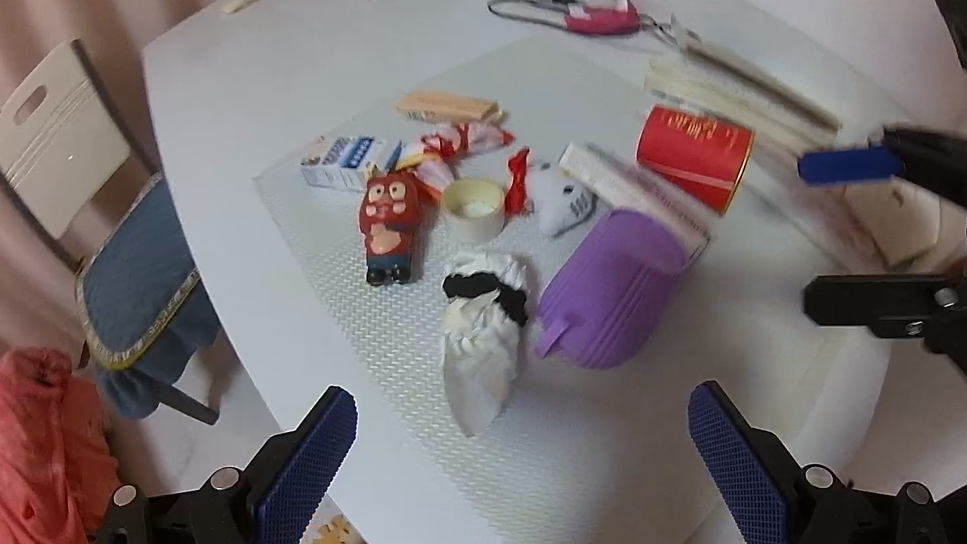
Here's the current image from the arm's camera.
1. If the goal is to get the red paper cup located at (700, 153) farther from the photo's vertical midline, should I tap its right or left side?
Left.
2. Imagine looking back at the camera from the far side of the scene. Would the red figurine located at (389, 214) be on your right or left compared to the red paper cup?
Right.
